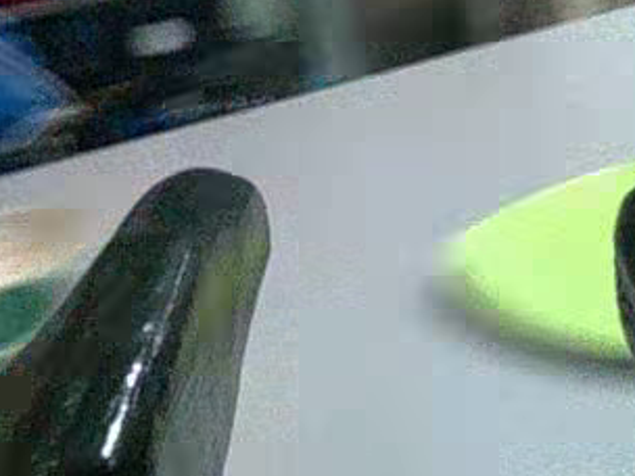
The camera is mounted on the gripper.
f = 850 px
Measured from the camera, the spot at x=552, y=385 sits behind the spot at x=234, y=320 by 28.1 centimeters.
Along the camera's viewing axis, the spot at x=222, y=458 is 8.9 centimeters out.
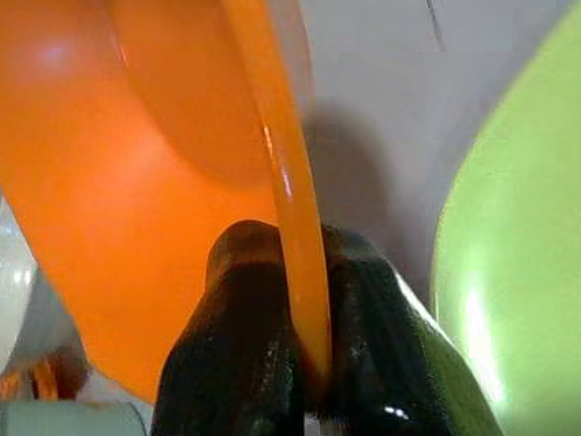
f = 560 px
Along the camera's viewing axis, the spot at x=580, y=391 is 12.4 centimeters out.
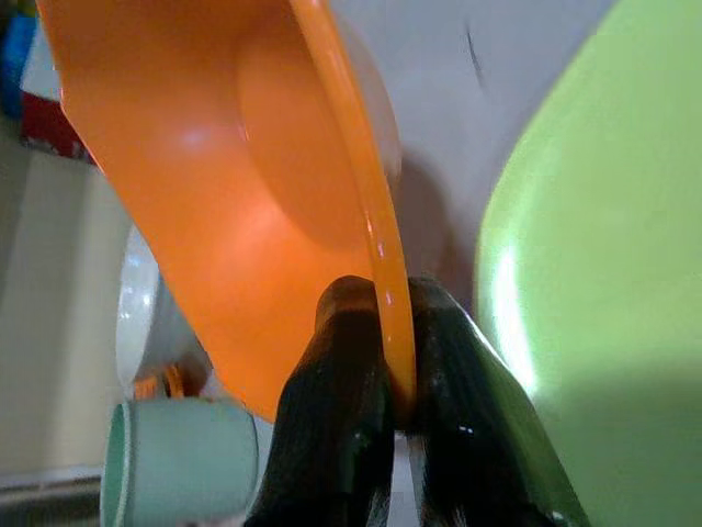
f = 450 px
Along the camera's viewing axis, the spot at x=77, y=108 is 18.8 centimeters out.
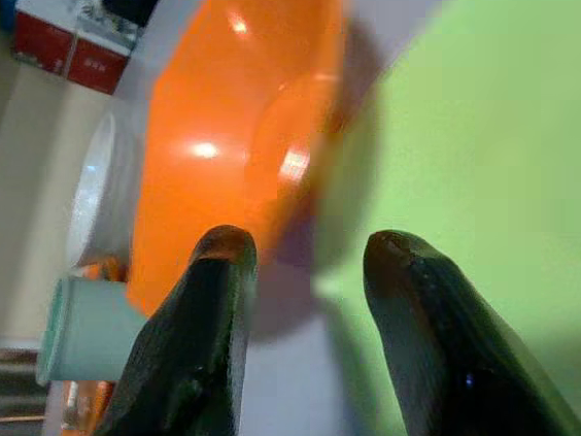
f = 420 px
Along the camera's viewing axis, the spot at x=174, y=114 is 26.1 centimeters out.
